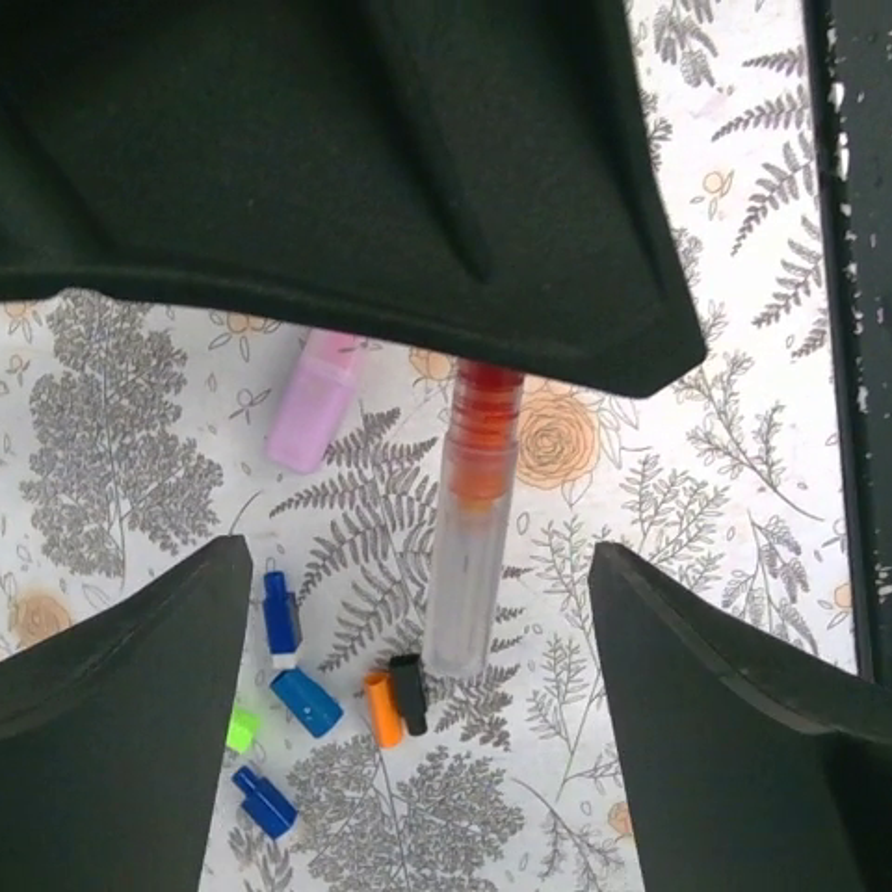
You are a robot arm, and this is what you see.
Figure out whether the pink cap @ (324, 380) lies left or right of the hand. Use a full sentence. To reach the pink cap @ (324, 380), the hand has to go left.
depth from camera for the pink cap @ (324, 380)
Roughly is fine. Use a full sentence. In this image, the depth of the pink cap @ (324, 380) is roughly 0.31 meters.
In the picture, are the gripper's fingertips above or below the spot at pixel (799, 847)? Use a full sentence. In the picture, the gripper's fingertips are above the spot at pixel (799, 847).
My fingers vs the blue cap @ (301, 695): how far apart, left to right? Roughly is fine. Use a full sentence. The arm's lateral step to align the jaws with the blue cap @ (301, 695) is 0.05 meters left.
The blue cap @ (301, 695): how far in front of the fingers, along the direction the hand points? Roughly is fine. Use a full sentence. Along the gripper's pointing direction, the blue cap @ (301, 695) lies ahead of the fingertips by 0.06 meters.
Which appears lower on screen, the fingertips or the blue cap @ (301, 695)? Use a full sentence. In the camera image, the blue cap @ (301, 695) appears lower than the fingertips.
